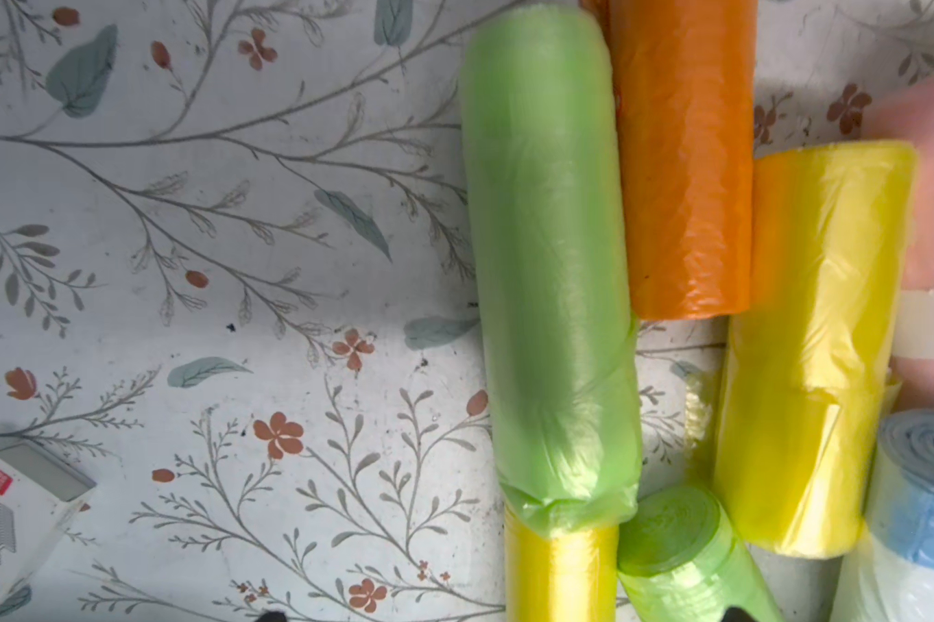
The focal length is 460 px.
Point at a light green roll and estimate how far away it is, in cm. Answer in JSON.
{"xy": [533, 83], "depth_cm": 12.5}
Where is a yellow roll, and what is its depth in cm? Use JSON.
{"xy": [803, 392], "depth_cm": 15.0}
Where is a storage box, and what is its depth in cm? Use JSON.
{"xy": [3, 529], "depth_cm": 17.3}
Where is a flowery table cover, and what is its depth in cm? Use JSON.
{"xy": [153, 148], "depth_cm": 16.4}
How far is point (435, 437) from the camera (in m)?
0.193
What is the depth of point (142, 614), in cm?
20.0
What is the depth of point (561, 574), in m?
0.164
